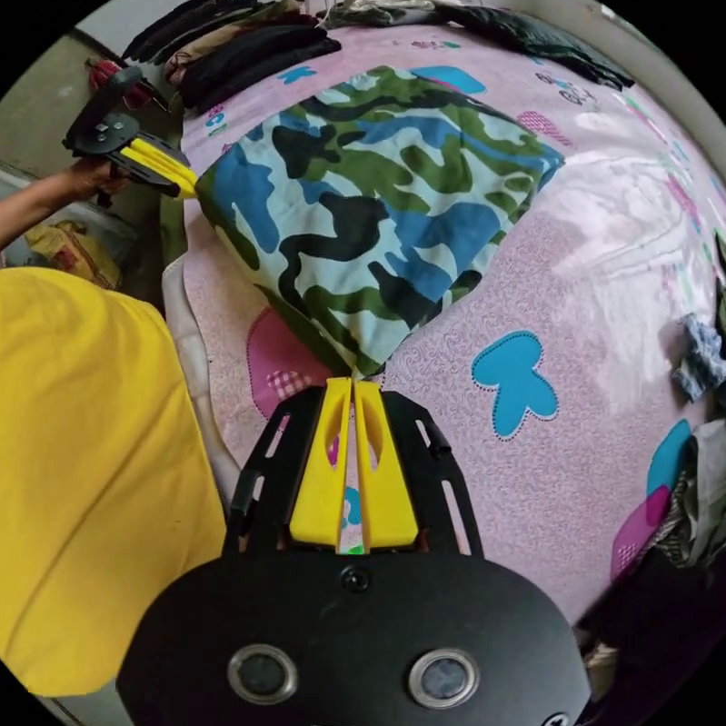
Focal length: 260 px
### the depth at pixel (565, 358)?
About 19.6 centimeters.

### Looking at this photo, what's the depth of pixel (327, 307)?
About 17.7 centimeters.

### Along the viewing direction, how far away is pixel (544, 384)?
About 19.7 centimeters.

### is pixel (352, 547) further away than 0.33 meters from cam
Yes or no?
No.

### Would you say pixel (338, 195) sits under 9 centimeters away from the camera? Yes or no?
No.

